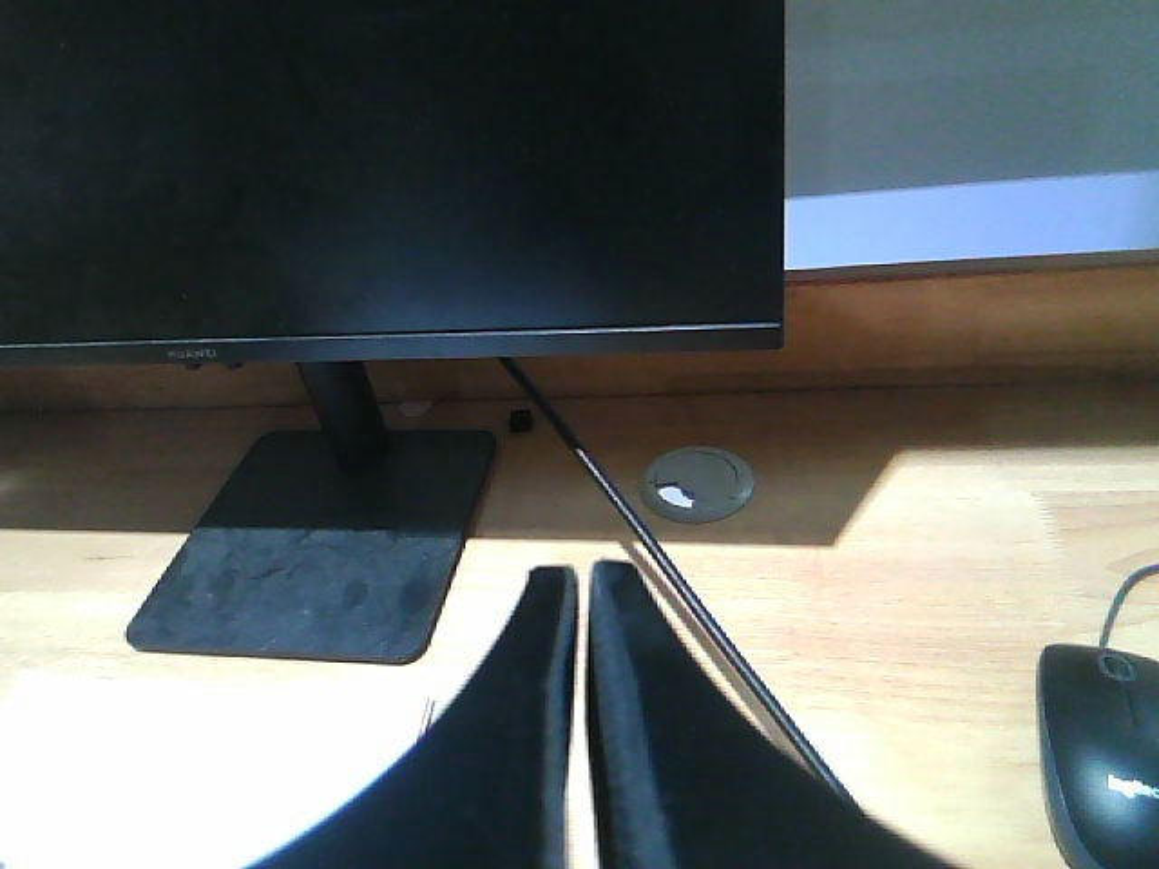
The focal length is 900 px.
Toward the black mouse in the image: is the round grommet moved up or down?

Down

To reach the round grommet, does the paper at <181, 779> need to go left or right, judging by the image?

Right

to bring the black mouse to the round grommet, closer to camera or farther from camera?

Farther

